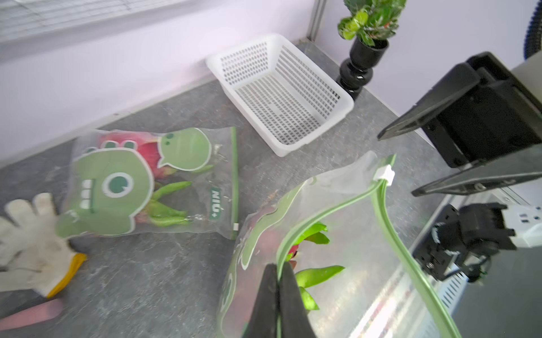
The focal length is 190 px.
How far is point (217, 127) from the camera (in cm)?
54.5
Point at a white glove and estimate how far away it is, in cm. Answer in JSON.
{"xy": [49, 261], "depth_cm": 35.2}
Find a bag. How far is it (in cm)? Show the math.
Pixel: (149, 182)
Endpoints: (146, 231), (147, 132)
Size in the image = √((147 - 146)² + (231 - 132)²) = 99 px
Physical size ≈ 18.9 cm
Distance from the camera = focal length × physical size / size in the image = 190 × 18.9 / 99 = 36.3 cm
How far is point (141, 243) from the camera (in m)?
0.395
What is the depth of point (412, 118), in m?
0.174
